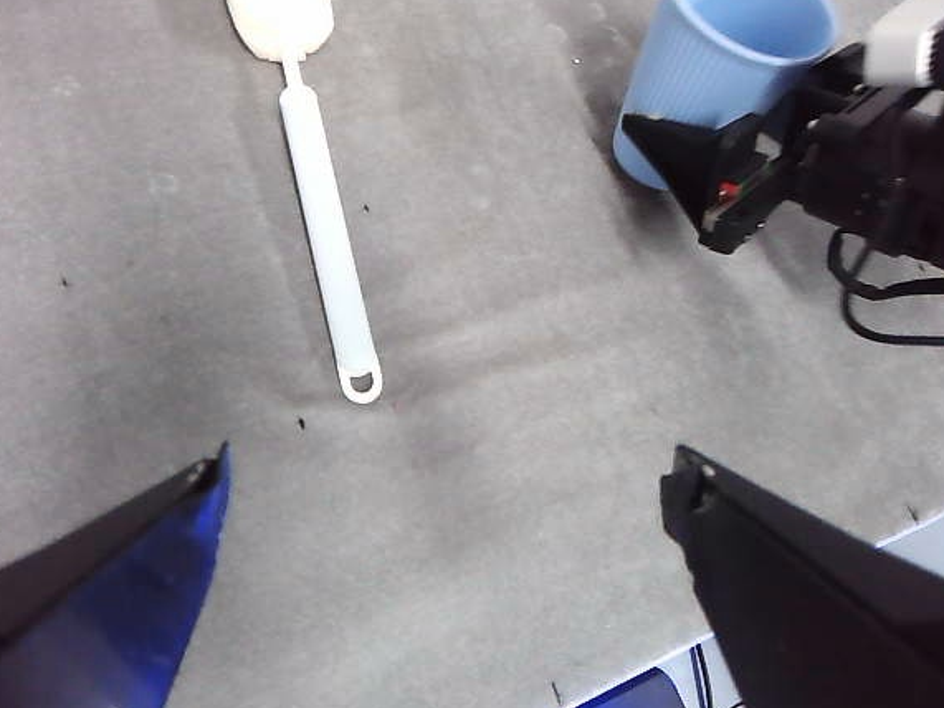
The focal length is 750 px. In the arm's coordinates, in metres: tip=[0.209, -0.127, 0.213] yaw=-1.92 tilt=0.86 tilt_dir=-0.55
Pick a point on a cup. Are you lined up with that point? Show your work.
Cup: pixel (721, 48)
Going straight down, the gripper lands at: (340, 613)
Offset right in the picture ≈ 0.146 m
Offset up in the picture ≈ 0.228 m
Picture right, in the arm's axes = (cos(yaw), sin(yaw)) = (cos(-1.92), sin(-1.92)) = (-0.342, -0.940)
Picture up, in the arm's axes = (-sin(yaw), cos(yaw)) = (0.940, -0.342)
Move = offset right × picture right + offset up × picture up = 0.146 × (-0.342, -0.940) + 0.228 × (0.940, -0.342) = (0.164, -0.215) m
Goal = tip + move = (0.209, -0.127) + (0.164, -0.215) = (0.373, -0.342) m
Distance to move = √(0.164² + (-0.215)²) = 0.270 m
Lined up (within 0.02 m)? 0.270 ≥ 0.02, so no
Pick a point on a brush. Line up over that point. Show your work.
Brush: pixel (323, 220)
Going straight down, the gripper lands at: (340, 613)
Offset right in the picture ≈ -0.022 m
Offset up in the picture ≈ 0.175 m
Picture right, in the arm's axes = (cos(yaw), sin(yaw)) = (cos(-1.92), sin(-1.92)) = (-0.342, -0.940)
Picture up, in the arm's axes = (-sin(yaw), cos(yaw)) = (0.940, -0.342)
Move = offset right × picture right + offset up × picture up = -0.022 × (-0.342, -0.940) + 0.175 × (0.940, -0.342) = (0.172, -0.039) m
Goal = tip + move = (0.209, -0.127) + (0.172, -0.039) = (0.381, -0.166) m
Distance to move = √(0.172² + (-0.039)²) = 0.176 m
Lined up before the move (within 0.02 m)? 0.176 ≥ 0.02, so no
